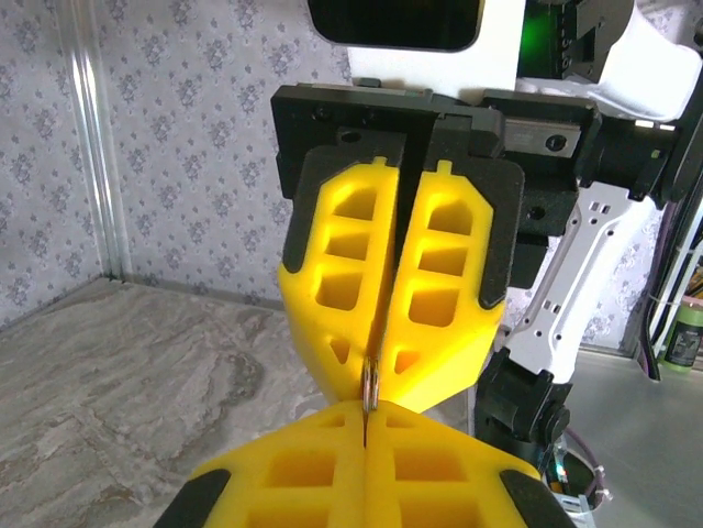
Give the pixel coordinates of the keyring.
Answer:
(370, 385)

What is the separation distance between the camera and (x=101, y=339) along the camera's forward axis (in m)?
0.666

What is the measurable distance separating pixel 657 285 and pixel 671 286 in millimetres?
19

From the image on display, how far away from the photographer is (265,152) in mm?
763

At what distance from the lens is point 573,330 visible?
0.415m

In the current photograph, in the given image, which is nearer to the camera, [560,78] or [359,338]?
[359,338]

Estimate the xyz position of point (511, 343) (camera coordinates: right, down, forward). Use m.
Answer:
(0.157, 0.080, 0.437)

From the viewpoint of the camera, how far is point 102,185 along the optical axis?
0.830 meters

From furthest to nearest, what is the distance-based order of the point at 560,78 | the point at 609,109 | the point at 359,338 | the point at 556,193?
the point at 609,109, the point at 560,78, the point at 556,193, the point at 359,338

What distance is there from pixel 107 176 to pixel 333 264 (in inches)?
34.85

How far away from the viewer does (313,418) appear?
0.266 ft

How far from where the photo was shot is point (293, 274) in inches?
4.15

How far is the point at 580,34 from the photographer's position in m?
0.202

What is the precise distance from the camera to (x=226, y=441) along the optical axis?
1.662 feet

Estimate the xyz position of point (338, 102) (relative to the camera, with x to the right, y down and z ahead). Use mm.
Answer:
(-5, -47, 126)

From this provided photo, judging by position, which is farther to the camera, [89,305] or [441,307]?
[89,305]

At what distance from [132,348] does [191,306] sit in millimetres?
143

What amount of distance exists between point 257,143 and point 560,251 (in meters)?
0.544
